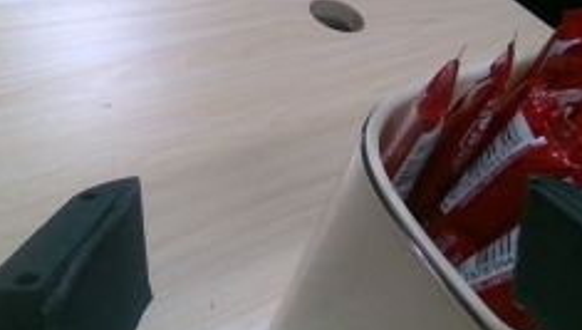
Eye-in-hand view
what is distance of the red sachets at <558, 140> to the camera
5.2 inches
i need the depth for the point at <8, 130>
11.0 inches
delta depth the point at <194, 38> vs the point at <152, 115>?
2.5 inches
Work out whether the point at <152, 43> or the point at <380, 55> is the more distant one.
the point at <380, 55>
I'd like to know which is nearer the camera: the point at <28, 122> or the point at <402, 38>.
the point at <28, 122>
